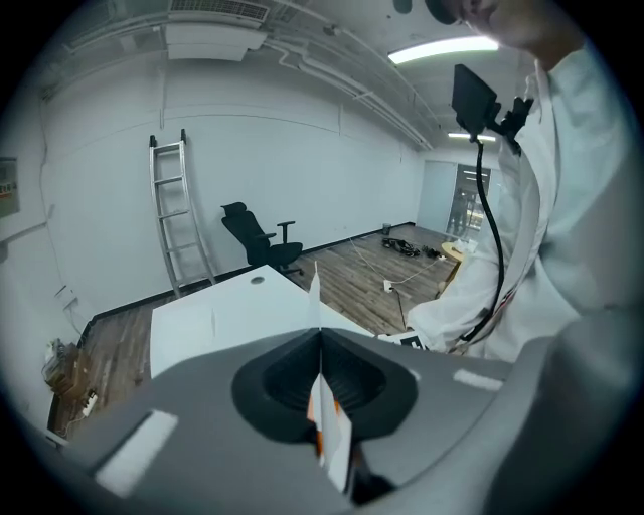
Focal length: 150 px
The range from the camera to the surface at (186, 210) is 116 cm.
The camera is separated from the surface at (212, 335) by 37 cm.
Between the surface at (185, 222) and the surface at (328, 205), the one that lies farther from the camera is the surface at (328, 205).
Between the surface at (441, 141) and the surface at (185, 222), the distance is 587 cm.
